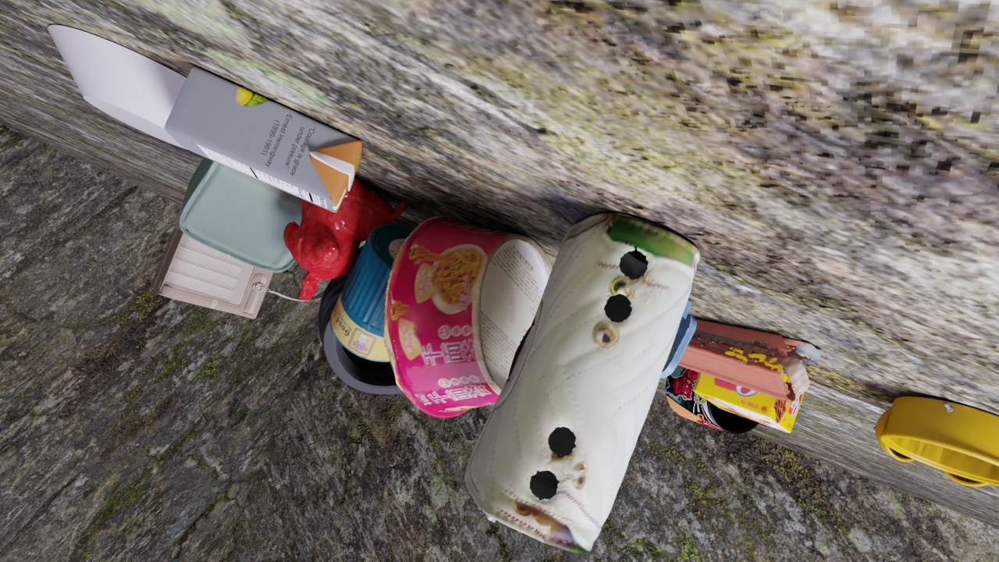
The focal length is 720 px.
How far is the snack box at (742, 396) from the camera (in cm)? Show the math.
Endpoints: (699, 373), (798, 411)
Physical size ≈ 11.1 cm
Size in pixels = √((798 − 699)² + (411 − 373)²) = 106 px
Distance = focal length × physical size ÷ size in pixels = 720 × 11.1 ÷ 106 = 75.4 cm
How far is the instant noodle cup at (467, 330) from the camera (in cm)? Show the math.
Endpoints: (489, 229), (422, 412)
Physical size ≈ 16.6 cm
Size in pixels = √((489 − 422)² + (412 − 229)²) = 195 px
Distance = focal length × physical size ÷ size in pixels = 720 × 16.6 ÷ 195 = 61.3 cm
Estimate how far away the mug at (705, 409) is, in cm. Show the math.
Endpoints: (676, 369), (750, 431)
Physical size ≈ 11.9 cm
Size in pixels = √((750 − 676)² + (431 − 369)²) = 97 px
Distance = focal length × physical size ÷ size in pixels = 720 × 11.9 ÷ 97 = 88.3 cm
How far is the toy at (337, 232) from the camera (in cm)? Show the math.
Endpoints: (388, 201), (297, 297)
Physical size ≈ 12.4 cm
Size in pixels = √((388 − 297)² + (297 − 201)²) = 132 px
Distance = focal length × physical size ÷ size in pixels = 720 × 12.4 ÷ 132 = 67.6 cm
